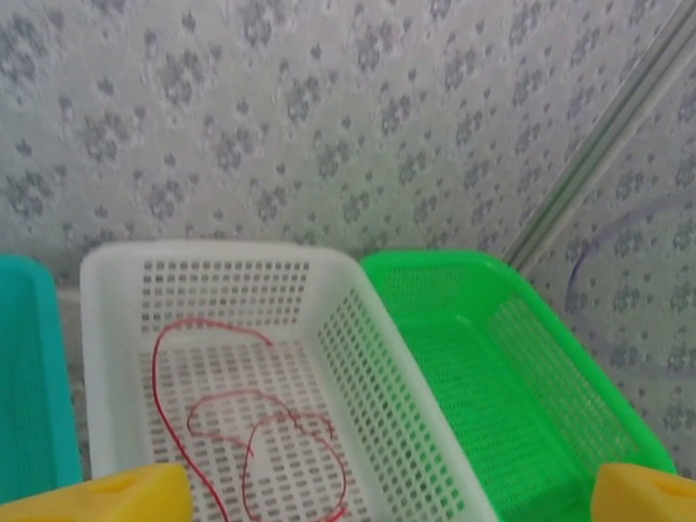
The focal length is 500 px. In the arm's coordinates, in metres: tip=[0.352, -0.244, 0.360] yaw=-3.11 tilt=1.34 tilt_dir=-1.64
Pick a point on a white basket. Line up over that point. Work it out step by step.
White basket: at (202, 248)
Where the gripper would land: below the image
Error right in the image: about -0.098 m
Error up in the image: about 0.341 m
Image right, in the arm's axes = (cos(yaw), sin(yaw)) = (cos(-3.11), sin(-3.11)) = (-1.000, -0.032)
Image up, in the arm's axes = (-sin(yaw), cos(yaw)) = (0.032, -1.000)
Move = error right * image right + error up * image up = -0.098 * (-1.000, -0.032) + 0.341 * (0.032, -1.000) = (0.109, -0.338) m
Goal = tip + move = (0.352, -0.244) + (0.109, -0.338) = (0.461, -0.582) m
Length of the move = sqrt(0.109^2 + (-0.338)^2) = 0.355 m
Lined up to begin with (within 0.02 m)? 0.355 >= 0.02, so no
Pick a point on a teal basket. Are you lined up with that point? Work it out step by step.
Teal basket: at (10, 266)
Where the gripper would land: below the image
Error right in the image: about -0.216 m
Error up in the image: about 0.252 m
Image right, in the arm's axes = (cos(yaw), sin(yaw)) = (cos(-3.11), sin(-3.11)) = (-1.000, -0.032)
Image up, in the arm's axes = (-sin(yaw), cos(yaw)) = (0.032, -1.000)
Move = error right * image right + error up * image up = -0.216 * (-1.000, -0.032) + 0.252 * (0.032, -1.000) = (0.224, -0.245) m
Goal = tip + move = (0.352, -0.244) + (0.224, -0.245) = (0.576, -0.489) m
Length of the move = sqrt(0.224^2 + (-0.245)^2) = 0.332 m
Lined up (within 0.02 m)? 0.332 >= 0.02, so no
